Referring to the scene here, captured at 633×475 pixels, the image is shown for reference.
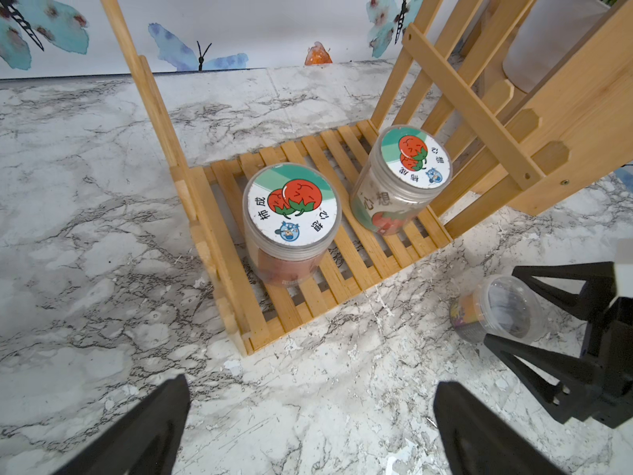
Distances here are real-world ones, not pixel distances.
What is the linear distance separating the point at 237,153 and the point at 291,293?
0.645 feet

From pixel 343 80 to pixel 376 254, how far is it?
1.042 ft

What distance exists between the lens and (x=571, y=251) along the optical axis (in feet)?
1.388

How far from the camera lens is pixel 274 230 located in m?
0.206

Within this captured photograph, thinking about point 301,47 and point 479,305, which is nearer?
point 479,305

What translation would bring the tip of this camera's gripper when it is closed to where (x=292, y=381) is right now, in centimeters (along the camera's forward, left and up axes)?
(16.9, 2.2, -8.3)

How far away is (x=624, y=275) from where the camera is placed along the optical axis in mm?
175

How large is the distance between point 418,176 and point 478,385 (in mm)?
232

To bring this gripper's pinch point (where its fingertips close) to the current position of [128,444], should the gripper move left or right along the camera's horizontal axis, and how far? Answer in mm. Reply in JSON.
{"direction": "left", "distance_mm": 47}

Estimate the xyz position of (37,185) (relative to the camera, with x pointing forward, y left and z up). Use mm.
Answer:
(286, 306, 53)

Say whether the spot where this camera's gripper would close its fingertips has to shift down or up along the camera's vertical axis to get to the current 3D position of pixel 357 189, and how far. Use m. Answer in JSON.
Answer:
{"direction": "up", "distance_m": 0.105}

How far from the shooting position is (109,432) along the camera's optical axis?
0.068m

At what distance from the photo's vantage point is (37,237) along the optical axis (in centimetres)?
26.5

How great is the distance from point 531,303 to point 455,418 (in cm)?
28.0

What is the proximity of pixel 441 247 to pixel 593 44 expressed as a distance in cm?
22.4

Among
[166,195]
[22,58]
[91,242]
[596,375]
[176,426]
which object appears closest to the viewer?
[176,426]

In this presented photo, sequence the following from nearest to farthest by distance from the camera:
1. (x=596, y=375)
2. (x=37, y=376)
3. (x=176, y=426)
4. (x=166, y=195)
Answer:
(x=176, y=426) → (x=596, y=375) → (x=37, y=376) → (x=166, y=195)

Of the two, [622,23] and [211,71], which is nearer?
[622,23]

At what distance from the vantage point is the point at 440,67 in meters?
0.284

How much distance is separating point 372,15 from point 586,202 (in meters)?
0.483

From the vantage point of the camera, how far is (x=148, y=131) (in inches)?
13.64

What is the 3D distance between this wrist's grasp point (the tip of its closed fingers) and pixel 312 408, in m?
0.195

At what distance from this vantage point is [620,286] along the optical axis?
17.8cm

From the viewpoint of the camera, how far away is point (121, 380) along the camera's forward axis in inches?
9.19

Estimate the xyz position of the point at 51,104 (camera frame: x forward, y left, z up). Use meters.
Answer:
(0.330, 0.334, 0.157)

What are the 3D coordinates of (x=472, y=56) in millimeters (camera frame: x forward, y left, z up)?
(261, -149, 162)

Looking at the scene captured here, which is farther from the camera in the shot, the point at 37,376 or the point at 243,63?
the point at 243,63
